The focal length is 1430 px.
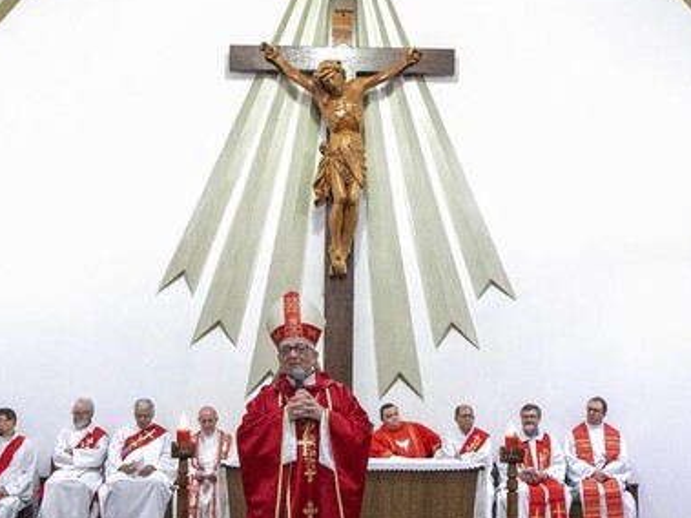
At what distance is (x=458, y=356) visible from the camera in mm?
11212

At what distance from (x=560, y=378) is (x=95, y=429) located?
3610 millimetres

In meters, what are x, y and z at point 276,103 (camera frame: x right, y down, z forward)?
(-0.54, -1.22, 11.32)

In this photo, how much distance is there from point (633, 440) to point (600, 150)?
2.31 m

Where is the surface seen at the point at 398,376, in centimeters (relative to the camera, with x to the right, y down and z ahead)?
(41, 92, 1115)

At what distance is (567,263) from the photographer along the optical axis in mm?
11309

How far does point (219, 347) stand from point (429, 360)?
1.64 metres

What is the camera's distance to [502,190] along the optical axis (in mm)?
11372

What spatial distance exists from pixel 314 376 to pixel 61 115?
247 inches

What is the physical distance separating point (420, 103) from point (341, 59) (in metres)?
0.78

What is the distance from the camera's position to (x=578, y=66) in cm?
1150

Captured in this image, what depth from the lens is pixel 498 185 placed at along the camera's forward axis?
11.4 metres

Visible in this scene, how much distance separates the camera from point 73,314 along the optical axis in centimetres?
1130

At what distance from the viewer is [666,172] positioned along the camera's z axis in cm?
1134

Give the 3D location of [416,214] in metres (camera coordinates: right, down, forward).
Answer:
(0.56, -0.35, 11.26)

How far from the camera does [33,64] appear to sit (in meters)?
11.5

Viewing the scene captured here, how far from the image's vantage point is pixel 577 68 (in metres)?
11.5

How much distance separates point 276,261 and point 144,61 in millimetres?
1961
